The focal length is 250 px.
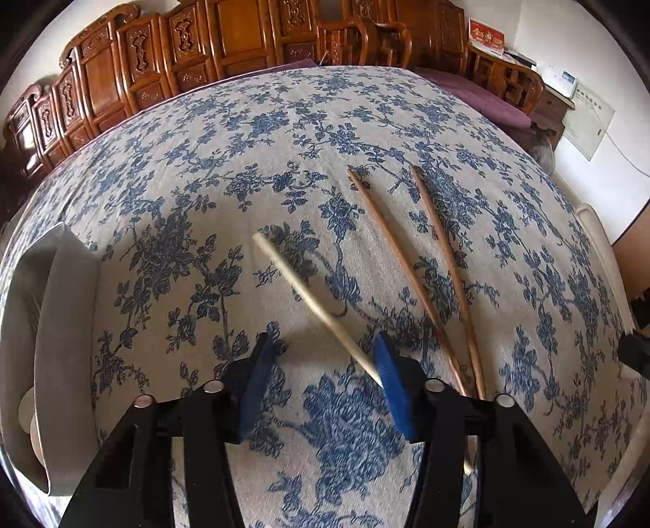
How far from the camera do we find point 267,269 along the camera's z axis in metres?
0.151

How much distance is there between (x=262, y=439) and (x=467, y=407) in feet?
0.311

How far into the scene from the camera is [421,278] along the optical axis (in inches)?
5.78

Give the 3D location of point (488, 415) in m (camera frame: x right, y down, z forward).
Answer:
(0.055, 0.047, 0.061)

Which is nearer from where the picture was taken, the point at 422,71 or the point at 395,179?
the point at 395,179

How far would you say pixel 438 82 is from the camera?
0.624 metres

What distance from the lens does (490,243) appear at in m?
0.161

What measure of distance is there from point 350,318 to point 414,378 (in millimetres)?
59

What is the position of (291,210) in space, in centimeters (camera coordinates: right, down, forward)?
(-2.4, -4.8, 17.5)

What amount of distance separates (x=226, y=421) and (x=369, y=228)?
5.59 inches

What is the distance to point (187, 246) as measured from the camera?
162mm

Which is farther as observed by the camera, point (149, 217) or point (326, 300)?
point (149, 217)

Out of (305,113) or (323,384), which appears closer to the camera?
(323,384)

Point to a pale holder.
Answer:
(48, 325)

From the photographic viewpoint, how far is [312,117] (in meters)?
0.255

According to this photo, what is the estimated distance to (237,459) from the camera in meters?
0.096

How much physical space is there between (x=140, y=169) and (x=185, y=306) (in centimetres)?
22.4

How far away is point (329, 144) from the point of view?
221 mm
